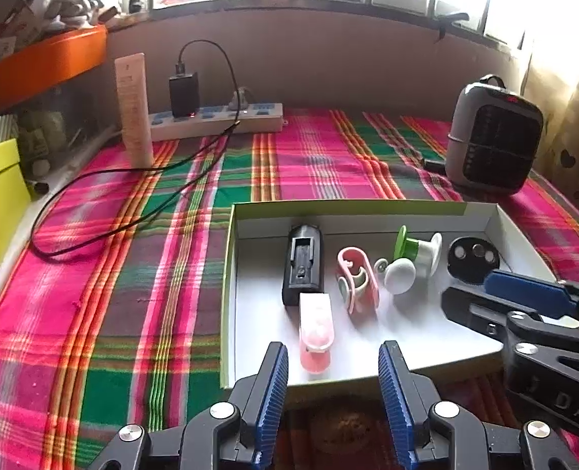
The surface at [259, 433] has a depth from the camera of 7 cm.
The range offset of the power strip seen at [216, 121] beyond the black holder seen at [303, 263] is 22 cm.
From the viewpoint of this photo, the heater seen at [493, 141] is 29 cm away.
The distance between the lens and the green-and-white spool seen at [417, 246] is 21 cm.
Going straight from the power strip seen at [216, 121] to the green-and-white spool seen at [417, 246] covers 34 cm.
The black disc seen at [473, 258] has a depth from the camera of 21 cm.
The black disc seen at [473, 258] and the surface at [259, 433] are 21 cm apart.
